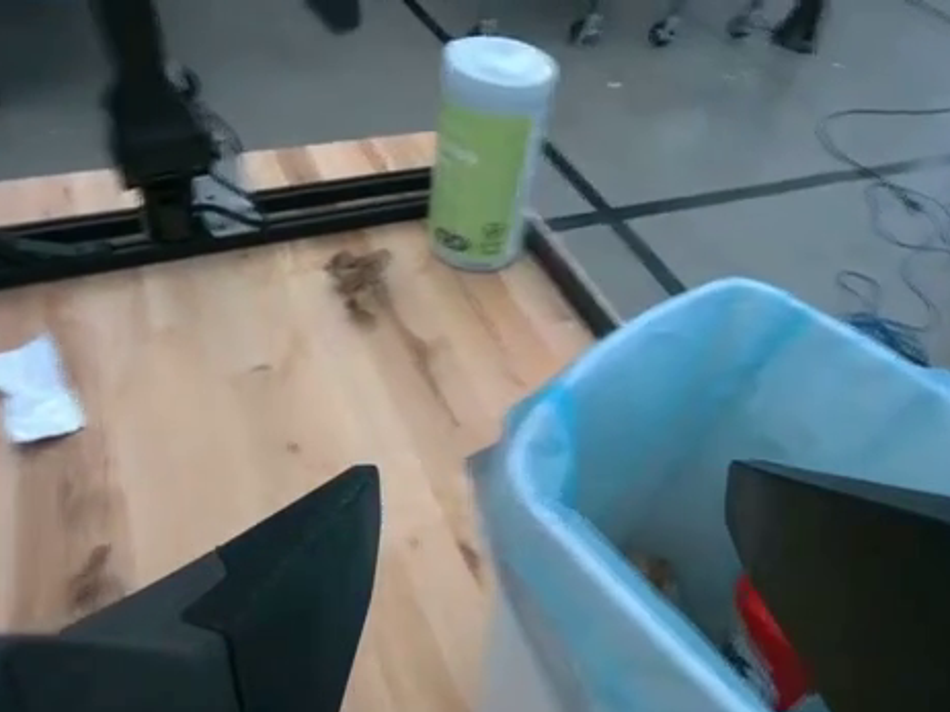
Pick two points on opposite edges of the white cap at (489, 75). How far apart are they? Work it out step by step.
Physical size ≈ 10.5 cm
Edge pixels: (444, 75), (557, 75)
Size in the image = 557 - 444 = 113 px
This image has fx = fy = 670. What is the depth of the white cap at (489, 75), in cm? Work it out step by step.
Depth = focal length × physical size / size in the image = 670 × 10.5 / 113 = 62.3 cm
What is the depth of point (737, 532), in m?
0.101
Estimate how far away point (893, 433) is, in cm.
28.8
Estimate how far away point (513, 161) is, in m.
0.649
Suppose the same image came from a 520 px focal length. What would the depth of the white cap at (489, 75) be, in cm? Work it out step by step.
Depth = focal length × physical size / size in the image = 520 × 10.5 / 113 = 48.3 cm
